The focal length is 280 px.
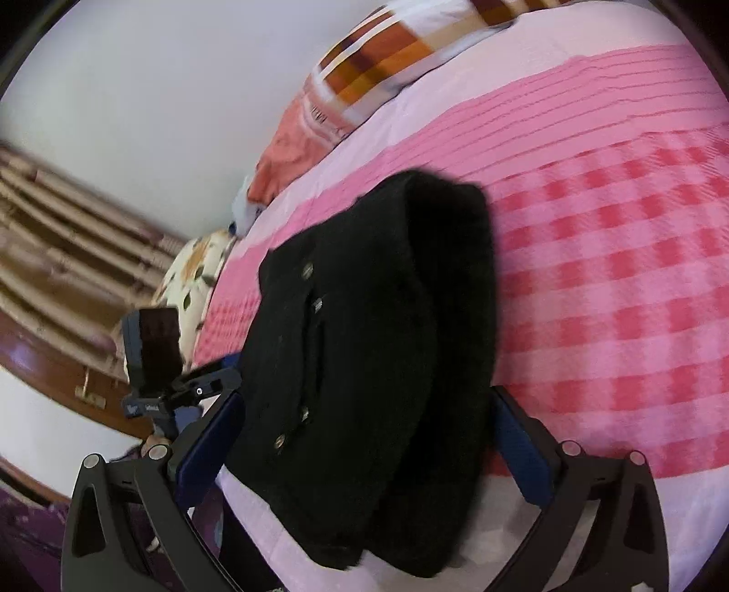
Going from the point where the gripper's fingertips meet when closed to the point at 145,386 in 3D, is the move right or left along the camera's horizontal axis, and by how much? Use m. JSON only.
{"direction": "left", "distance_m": 0.185}

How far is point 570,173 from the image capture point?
10.1 centimetres

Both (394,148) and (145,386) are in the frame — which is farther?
(394,148)

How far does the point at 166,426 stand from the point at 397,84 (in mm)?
475

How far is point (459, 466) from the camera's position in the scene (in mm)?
85

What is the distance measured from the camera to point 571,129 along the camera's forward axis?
0.102 m

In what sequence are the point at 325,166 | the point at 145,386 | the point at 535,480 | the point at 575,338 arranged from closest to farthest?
the point at 535,480 < the point at 575,338 < the point at 145,386 < the point at 325,166

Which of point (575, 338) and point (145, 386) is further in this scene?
point (145, 386)

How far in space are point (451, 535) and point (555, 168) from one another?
7.04 inches

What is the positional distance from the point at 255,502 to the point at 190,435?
0.168 metres

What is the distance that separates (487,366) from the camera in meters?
0.095

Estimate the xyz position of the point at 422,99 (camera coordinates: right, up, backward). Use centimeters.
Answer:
(7.0, 24.2, -25.8)

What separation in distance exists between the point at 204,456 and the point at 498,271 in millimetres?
142

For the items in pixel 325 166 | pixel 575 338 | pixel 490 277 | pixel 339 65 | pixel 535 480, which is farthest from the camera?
pixel 325 166

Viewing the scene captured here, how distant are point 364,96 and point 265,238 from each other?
0.315 m

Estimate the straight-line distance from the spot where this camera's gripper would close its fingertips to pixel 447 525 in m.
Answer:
0.076

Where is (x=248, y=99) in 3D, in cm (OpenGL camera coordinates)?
(-27.2, 49.1, -49.1)

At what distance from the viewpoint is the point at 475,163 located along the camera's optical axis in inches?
6.12

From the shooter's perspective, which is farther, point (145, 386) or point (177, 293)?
point (177, 293)

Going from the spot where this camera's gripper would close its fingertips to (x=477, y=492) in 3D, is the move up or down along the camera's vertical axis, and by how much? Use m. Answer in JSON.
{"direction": "down", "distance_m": 0.038}

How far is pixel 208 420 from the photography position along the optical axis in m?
0.080

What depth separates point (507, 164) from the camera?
13.5 centimetres

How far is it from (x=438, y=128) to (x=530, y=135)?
101 mm

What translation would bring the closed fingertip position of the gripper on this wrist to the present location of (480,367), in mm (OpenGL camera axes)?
(43, 14, 33)

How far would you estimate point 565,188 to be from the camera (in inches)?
4.07

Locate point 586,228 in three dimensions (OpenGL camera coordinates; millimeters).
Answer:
(100, 35, -91)

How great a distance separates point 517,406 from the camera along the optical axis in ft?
0.267
